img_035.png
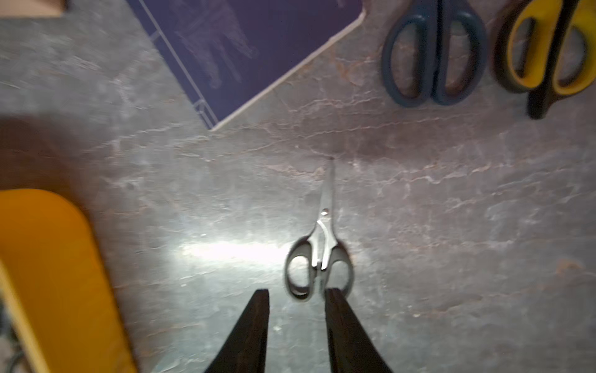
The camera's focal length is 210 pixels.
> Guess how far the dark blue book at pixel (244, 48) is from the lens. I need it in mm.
142
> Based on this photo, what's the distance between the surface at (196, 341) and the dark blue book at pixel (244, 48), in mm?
249
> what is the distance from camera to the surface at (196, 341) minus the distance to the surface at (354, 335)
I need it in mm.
141
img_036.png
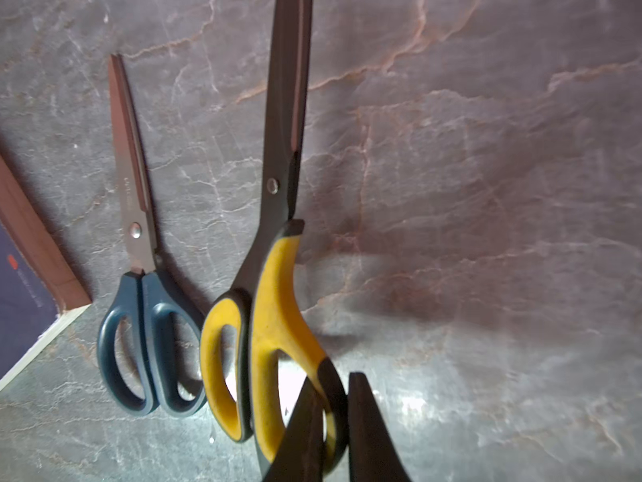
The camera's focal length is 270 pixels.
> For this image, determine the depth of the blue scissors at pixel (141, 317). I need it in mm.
143
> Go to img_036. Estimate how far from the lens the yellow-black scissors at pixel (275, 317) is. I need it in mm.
84
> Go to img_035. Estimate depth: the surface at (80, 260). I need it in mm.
170
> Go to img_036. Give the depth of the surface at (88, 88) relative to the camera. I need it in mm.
147
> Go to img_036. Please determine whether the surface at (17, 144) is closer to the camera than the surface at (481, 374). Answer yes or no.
No
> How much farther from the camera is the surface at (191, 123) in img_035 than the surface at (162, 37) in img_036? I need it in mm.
33
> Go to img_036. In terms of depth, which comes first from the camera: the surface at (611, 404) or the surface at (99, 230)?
surface at (611, 404)
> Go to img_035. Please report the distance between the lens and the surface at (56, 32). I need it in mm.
157
